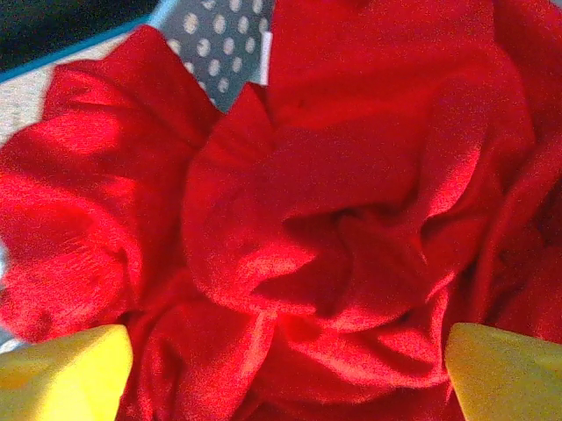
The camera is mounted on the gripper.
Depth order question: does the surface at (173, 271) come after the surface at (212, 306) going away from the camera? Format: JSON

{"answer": true}

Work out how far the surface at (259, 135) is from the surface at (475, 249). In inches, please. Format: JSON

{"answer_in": 4}

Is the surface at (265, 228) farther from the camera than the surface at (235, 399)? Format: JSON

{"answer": false}

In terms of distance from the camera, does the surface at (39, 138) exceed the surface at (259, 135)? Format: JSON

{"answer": false}

